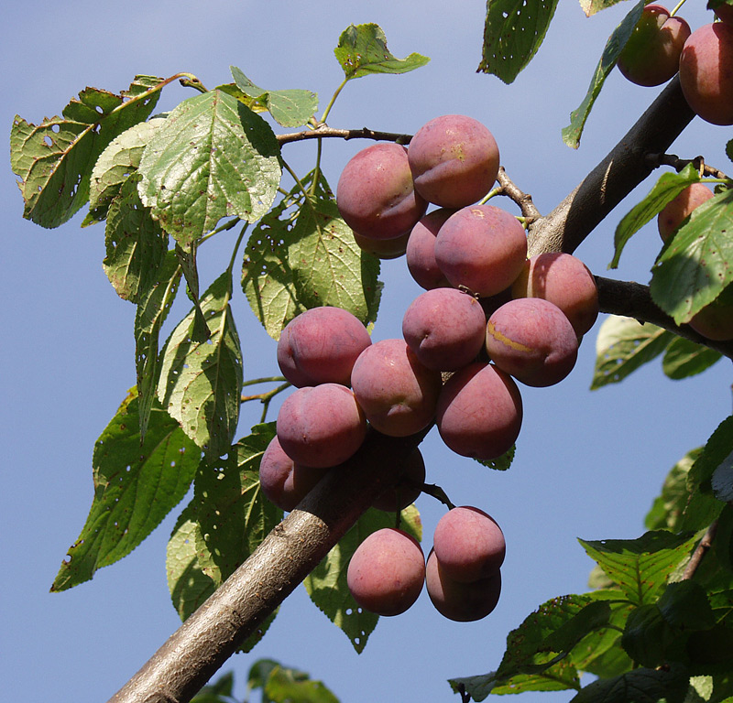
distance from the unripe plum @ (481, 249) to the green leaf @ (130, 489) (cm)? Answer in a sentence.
Going straight from the unripe plum @ (481, 249) to the green leaf @ (130, 489) covers 24.5 cm.
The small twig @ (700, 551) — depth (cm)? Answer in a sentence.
Along the camera's viewing axis, the small twig @ (700, 551) is 54.8 cm out.
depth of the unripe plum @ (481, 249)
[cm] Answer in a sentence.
The estimated depth of the unripe plum @ (481, 249) from the camera is 44.2 cm.
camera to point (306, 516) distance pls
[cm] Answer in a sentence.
In camera coordinates, point (306, 516) has a depth of 43.9 cm.
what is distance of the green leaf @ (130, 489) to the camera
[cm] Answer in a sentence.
The distance between the lens and the green leaf @ (130, 489) is 59.2 cm.
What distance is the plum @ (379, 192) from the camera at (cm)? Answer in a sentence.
The camera is separated from the plum @ (379, 192) by 48.4 cm.
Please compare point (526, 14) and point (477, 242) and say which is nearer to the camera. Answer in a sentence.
Comparing how far point (526, 14) and point (477, 242) are from the camera, the nearer is point (477, 242).
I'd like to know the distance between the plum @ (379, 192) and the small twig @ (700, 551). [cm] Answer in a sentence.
Measured in 3D, the distance from the plum @ (379, 192) to the small twig @ (700, 551) is 22.7 cm.
